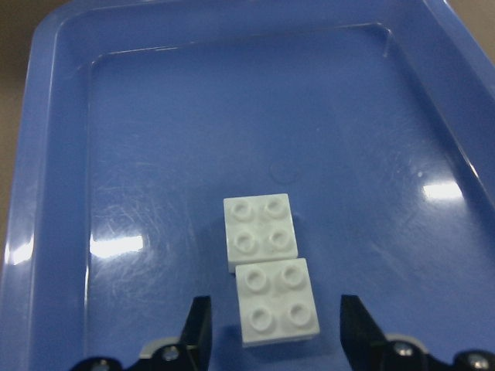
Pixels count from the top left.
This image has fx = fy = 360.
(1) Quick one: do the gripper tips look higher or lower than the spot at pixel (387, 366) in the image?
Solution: Higher
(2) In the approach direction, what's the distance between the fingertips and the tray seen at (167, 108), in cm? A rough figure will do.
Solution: Approx. 8 cm
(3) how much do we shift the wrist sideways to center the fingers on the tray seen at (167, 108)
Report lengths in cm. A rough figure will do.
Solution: Left: 6 cm
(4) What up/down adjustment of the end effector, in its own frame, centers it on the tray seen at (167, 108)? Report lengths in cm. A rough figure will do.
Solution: Up: 10 cm
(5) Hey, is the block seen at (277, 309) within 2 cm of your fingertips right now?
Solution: Yes
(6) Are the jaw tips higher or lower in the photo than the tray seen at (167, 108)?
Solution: Lower
